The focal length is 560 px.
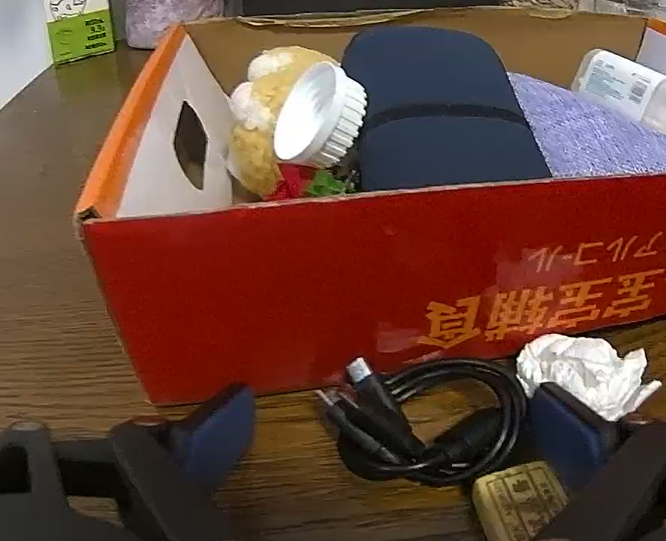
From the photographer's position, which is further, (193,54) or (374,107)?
(193,54)

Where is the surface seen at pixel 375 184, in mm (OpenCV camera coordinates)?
(14, -28, 183)

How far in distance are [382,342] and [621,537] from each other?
4.18 inches

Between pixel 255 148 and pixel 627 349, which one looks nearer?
pixel 627 349

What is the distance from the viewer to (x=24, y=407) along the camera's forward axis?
175 millimetres

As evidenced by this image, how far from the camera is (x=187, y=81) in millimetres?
267

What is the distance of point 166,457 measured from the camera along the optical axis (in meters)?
0.086

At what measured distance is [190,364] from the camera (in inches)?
6.29

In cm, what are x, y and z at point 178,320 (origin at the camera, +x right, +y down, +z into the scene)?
(-4.2, 1.4, 14.8)

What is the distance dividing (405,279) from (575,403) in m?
0.056

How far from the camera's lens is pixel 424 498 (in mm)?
145

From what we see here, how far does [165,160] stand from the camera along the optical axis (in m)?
0.196

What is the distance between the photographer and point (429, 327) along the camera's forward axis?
0.534 feet

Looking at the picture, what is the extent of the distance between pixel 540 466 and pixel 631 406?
40 millimetres

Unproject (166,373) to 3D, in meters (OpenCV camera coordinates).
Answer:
(-0.050, 0.031, 0.161)

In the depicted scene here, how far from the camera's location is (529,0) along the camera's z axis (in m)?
0.525

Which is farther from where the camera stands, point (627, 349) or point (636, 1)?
point (636, 1)

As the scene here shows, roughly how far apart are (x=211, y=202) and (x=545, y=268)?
0.134 meters

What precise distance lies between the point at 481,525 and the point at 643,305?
0.097m

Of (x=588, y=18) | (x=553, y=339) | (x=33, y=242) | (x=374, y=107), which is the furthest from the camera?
(x=588, y=18)

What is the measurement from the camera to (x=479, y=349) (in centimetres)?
17.3

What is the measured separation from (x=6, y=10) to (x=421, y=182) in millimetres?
679

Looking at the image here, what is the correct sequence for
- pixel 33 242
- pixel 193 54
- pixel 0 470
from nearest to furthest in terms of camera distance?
pixel 0 470 → pixel 33 242 → pixel 193 54
